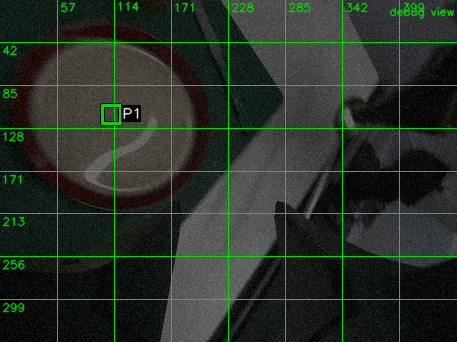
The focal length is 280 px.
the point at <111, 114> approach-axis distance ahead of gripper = 0.16 m
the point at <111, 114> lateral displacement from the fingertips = 0.13 m left
